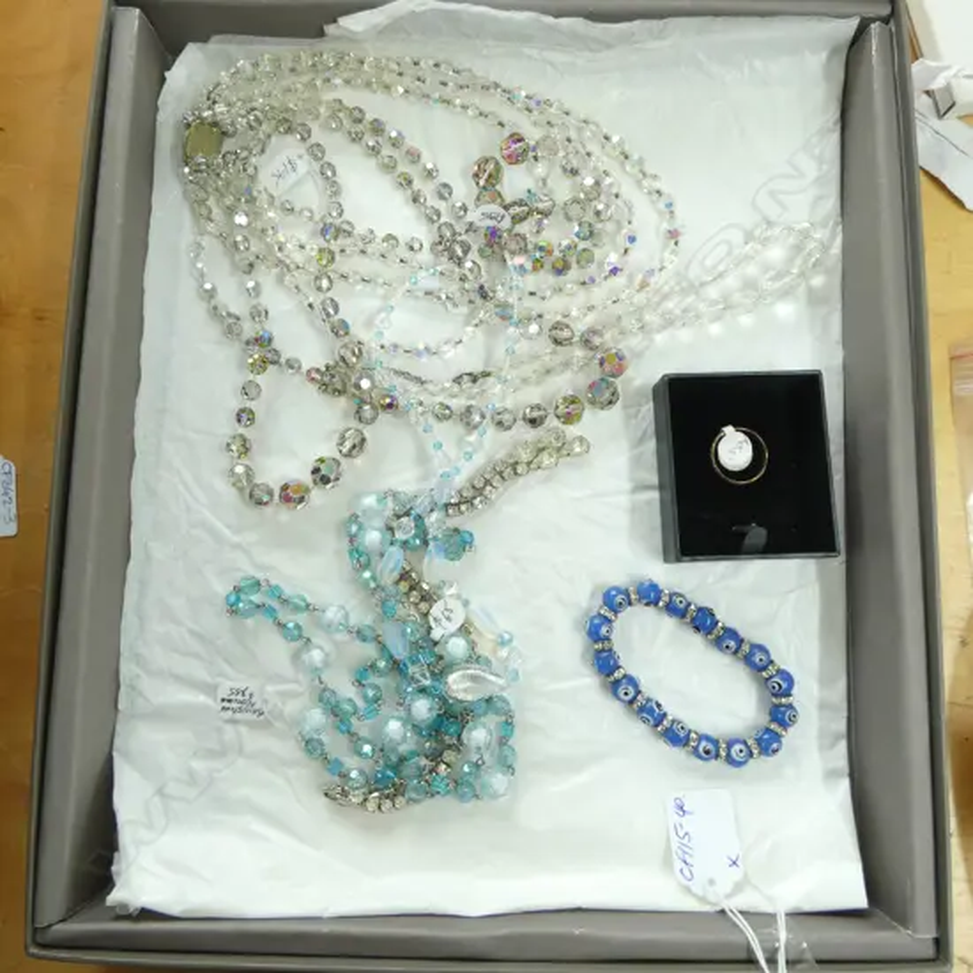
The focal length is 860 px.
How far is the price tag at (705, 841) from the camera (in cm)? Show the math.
Edge pixels: (702, 790), (717, 907)
Physical size ≈ 4.1 cm
Apparent size = √((717 − 702)² + (907 − 790)²) = 118 px
Depth = focal length × physical size / apparent size = 860 × 4.1 / 118 = 29.9 cm
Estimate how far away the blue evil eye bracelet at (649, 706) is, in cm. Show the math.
Edge pixels: (590, 612), (783, 743)
Physical size ≈ 8.7 cm
Apparent size = √((783 − 590)² + (743 − 612)²) = 233 px
Depth = focal length × physical size / apparent size = 860 × 8.7 / 233 = 32.1 cm
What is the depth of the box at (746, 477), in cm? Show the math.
Edge pixels: (744, 372), (744, 558)
Physical size ≈ 6.7 cm
Apparent size = 558 − 372 = 186 px
Depth = focal length × physical size / apparent size = 860 × 6.7 / 186 = 31.0 cm
